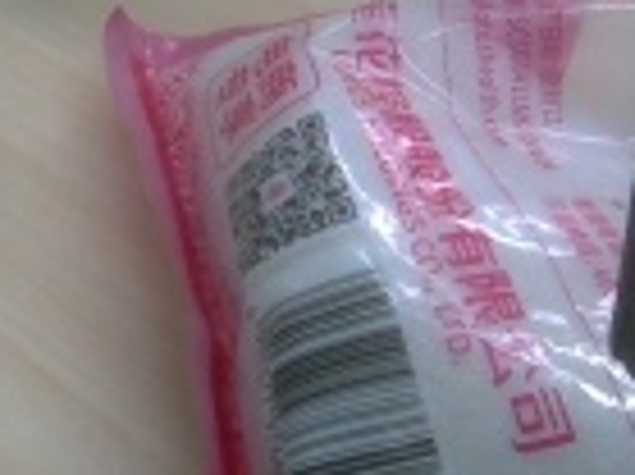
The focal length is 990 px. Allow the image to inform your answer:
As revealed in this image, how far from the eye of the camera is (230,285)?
157mm

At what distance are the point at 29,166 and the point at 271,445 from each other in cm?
9.7

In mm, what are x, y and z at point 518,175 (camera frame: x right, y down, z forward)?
(30, -10, 157)

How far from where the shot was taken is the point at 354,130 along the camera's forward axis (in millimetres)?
157

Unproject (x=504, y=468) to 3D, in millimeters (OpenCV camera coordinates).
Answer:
(23, 29, 132)

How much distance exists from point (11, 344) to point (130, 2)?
100 millimetres

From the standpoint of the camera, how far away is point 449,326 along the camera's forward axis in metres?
0.139

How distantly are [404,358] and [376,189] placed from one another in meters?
0.027

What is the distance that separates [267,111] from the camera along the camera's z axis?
6.44 inches

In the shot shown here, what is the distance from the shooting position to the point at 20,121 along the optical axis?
0.213 meters

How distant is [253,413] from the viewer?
145 mm

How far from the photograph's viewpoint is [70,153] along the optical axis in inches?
8.28

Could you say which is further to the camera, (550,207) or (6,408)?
(6,408)

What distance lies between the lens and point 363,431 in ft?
0.441

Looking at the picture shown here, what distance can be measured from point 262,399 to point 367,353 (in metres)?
0.017

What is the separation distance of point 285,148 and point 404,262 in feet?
0.095

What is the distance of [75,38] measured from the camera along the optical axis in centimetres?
23.1

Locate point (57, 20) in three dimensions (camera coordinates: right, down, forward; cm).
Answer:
(-6.4, -5.3, 23.5)
